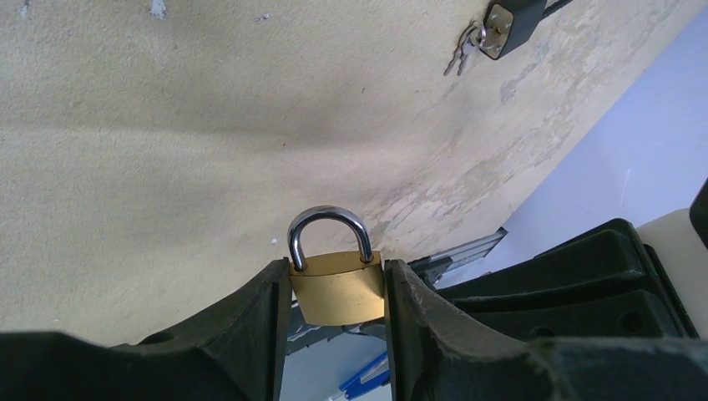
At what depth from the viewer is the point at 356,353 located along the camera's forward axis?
2.200 feet

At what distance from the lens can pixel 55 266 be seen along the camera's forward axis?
6.33 inches

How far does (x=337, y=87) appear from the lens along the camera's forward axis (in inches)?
7.31

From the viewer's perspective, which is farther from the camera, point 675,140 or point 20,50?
point 675,140

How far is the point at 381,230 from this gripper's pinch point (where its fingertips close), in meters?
0.207

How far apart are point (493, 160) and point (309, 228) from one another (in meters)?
0.239

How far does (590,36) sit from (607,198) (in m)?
0.356

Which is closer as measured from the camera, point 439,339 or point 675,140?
point 439,339

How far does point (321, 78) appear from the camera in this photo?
176 millimetres

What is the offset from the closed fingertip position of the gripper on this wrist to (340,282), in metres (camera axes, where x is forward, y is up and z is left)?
(-0.019, -0.003, -0.001)

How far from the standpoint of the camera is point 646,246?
15.9 centimetres

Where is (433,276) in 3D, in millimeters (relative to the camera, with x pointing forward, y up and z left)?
(565, -113, -117)

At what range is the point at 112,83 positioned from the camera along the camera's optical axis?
0.403 ft

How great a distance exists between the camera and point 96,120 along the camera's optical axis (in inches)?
5.04

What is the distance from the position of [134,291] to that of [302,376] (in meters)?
0.410

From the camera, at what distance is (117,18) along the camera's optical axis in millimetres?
111

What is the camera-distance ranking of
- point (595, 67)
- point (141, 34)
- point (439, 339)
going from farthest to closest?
point (595, 67) > point (141, 34) > point (439, 339)

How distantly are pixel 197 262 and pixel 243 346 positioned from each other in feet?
0.508

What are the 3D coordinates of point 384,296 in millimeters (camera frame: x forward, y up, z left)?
(140, -36, -10)

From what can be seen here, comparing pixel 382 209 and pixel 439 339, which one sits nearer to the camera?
pixel 439 339

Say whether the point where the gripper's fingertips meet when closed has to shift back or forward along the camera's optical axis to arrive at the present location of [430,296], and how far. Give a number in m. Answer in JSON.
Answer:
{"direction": "back", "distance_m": 0.047}

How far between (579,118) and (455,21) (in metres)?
0.374

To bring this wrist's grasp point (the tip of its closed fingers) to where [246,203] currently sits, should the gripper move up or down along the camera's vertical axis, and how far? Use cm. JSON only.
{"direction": "up", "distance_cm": 2.5}

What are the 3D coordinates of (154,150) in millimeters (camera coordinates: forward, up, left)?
(150, 22, 86)

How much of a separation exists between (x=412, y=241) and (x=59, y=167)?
0.357m

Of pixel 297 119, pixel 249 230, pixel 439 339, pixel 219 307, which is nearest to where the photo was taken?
pixel 439 339

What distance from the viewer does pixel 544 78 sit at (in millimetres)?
329
